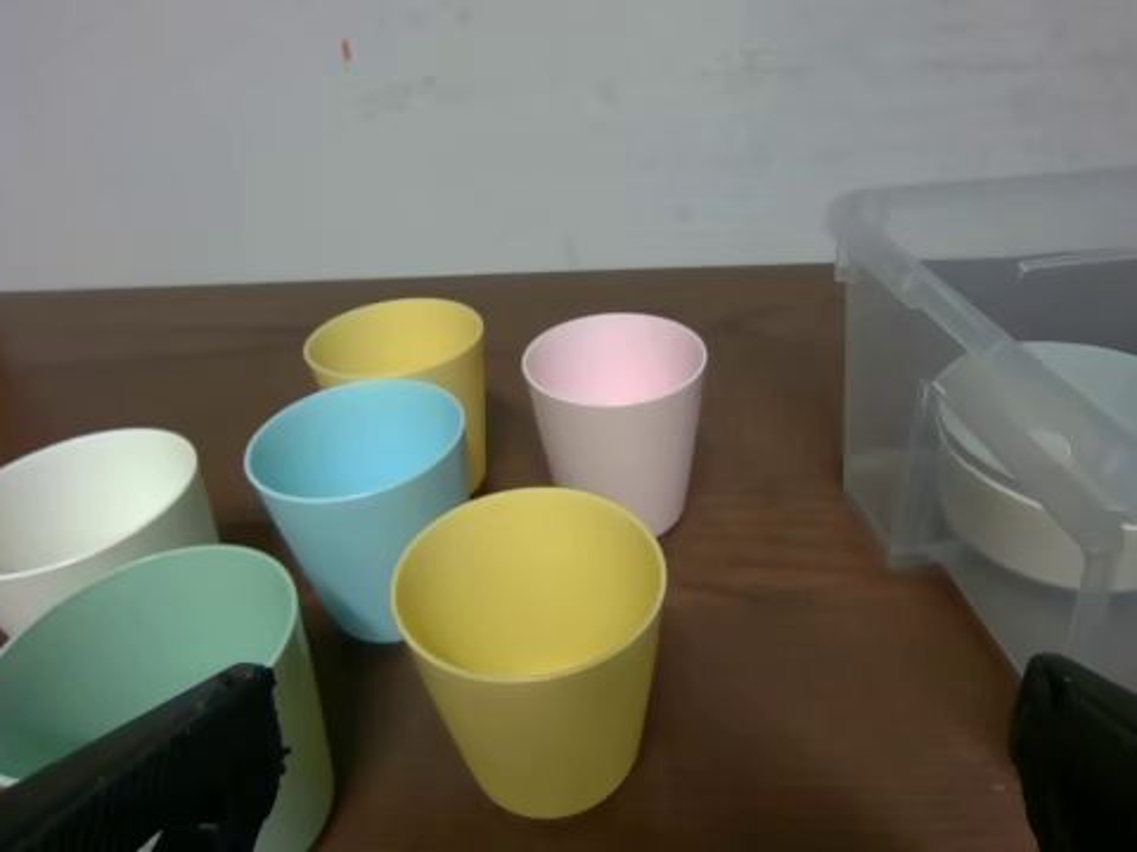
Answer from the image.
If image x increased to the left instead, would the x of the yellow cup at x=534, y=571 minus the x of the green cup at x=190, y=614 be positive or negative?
negative
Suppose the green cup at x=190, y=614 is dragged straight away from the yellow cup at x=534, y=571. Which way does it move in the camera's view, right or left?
left
